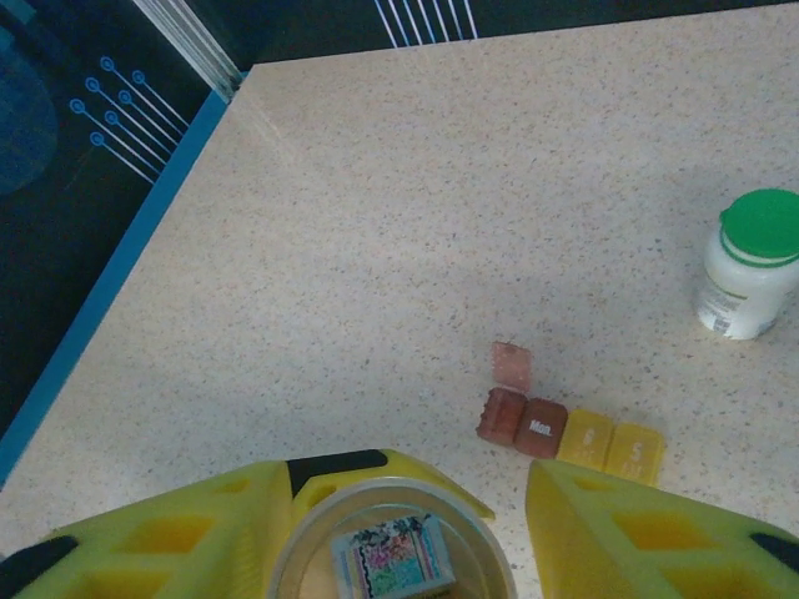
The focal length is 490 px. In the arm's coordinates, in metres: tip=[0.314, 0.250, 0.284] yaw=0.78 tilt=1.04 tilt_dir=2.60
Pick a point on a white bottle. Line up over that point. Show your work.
White bottle: pixel (745, 267)
Where the gripper would land: (408, 485)
Offset right in the picture ≈ 0.124 m
Offset up in the picture ≈ 0.131 m
Picture right, in the arm's axes = (cos(yaw), sin(yaw)) = (cos(0.78), sin(0.78)) = (0.711, 0.703)
Picture up, in the arm's axes = (-sin(yaw), cos(yaw)) = (-0.703, 0.711)
Move = offset right × picture right + offset up × picture up = 0.124 × (0.711, 0.703) + 0.131 × (-0.703, 0.711) = (-0.004, 0.180) m
Goal = tip + move = (0.314, 0.250) + (-0.004, 0.180) = (0.310, 0.430) m
Length of the move = √((-0.004)² + 0.180²) = 0.180 m
Lined up before moving (within 0.02 m)? 0.180 ≥ 0.02, so no
